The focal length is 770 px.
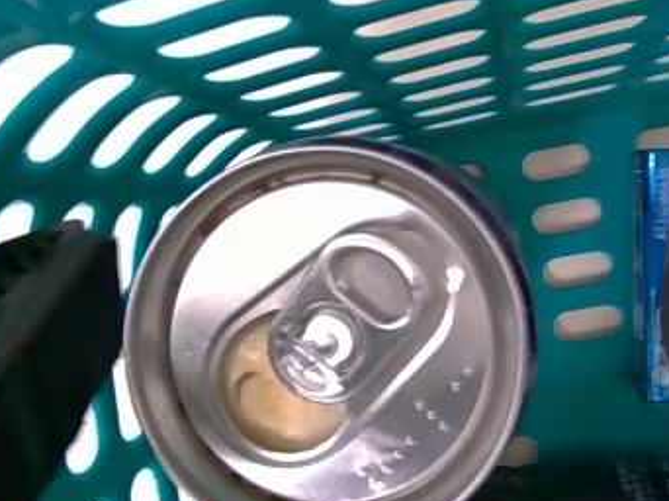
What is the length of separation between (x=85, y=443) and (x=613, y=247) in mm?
157

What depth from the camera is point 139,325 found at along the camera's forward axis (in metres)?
0.113

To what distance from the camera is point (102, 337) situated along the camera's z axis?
0.117 metres

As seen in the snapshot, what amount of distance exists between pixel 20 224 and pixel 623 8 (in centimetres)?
11.9

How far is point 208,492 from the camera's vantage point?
11.0 cm

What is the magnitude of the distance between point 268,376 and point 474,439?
2.9 centimetres

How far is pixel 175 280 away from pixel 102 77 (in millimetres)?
40

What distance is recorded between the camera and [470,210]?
10.2 centimetres

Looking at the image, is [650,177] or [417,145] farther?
[417,145]

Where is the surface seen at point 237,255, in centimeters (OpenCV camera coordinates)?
(-1.3, 0.0, 11.0)

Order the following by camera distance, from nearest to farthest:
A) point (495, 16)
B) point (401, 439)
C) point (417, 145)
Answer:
point (401, 439) → point (495, 16) → point (417, 145)

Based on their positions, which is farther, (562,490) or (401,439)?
(562,490)

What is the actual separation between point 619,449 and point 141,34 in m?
0.196

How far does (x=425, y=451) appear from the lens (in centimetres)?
10.4

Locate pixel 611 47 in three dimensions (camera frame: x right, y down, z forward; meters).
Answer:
(0.062, -0.045, 0.161)

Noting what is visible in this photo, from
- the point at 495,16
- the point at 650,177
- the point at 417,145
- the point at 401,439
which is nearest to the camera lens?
the point at 401,439

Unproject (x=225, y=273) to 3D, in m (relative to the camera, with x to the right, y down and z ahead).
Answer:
(-0.015, 0.003, 0.110)

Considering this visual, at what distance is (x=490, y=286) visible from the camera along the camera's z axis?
0.102 metres

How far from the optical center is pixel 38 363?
0.320ft

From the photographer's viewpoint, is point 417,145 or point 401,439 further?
point 417,145

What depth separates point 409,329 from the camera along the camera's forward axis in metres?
0.104

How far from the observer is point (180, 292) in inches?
4.42

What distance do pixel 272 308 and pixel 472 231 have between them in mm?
30
